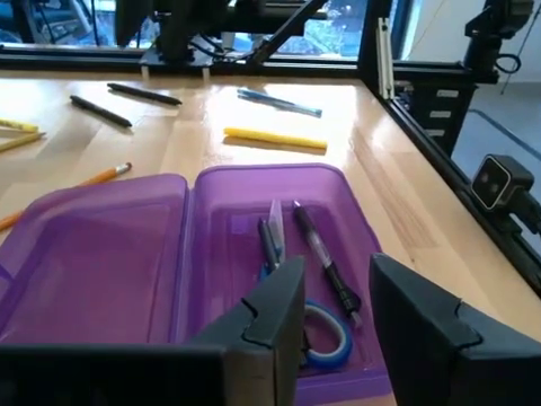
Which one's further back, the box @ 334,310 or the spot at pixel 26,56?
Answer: the spot at pixel 26,56
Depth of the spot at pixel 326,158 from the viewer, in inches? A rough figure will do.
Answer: about 18 in
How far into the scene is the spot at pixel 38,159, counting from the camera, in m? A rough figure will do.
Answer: about 0.43 m
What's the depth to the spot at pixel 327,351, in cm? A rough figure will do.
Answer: about 23 cm
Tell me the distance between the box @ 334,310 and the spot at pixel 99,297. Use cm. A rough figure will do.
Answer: about 17 cm
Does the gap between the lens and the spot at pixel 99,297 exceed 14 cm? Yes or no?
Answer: yes
